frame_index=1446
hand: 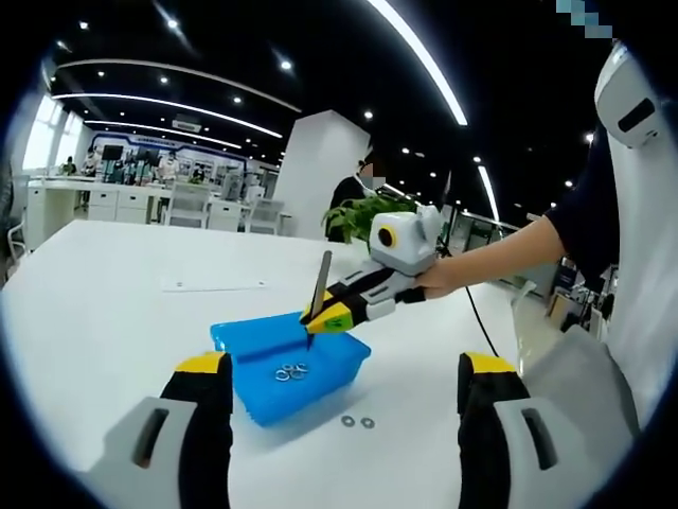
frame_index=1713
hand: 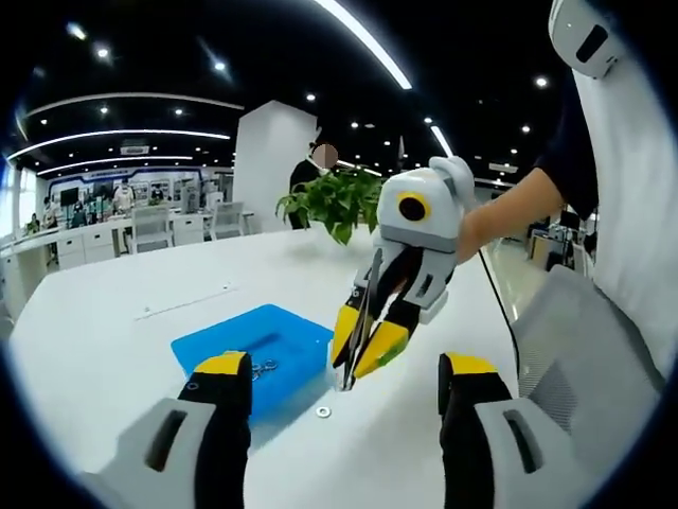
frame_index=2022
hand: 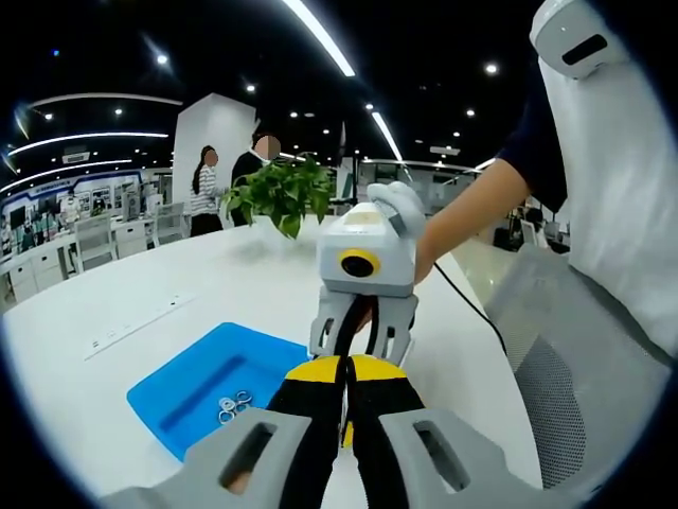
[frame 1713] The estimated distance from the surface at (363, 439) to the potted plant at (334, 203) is 687 millimetres.
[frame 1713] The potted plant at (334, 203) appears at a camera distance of 747 millimetres.
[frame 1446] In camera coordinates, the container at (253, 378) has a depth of 220 millimetres.
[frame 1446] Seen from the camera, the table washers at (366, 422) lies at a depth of 199 millimetres.
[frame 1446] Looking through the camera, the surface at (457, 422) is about 203 millimetres away.
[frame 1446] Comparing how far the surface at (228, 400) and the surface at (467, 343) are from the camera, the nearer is the surface at (228, 400).
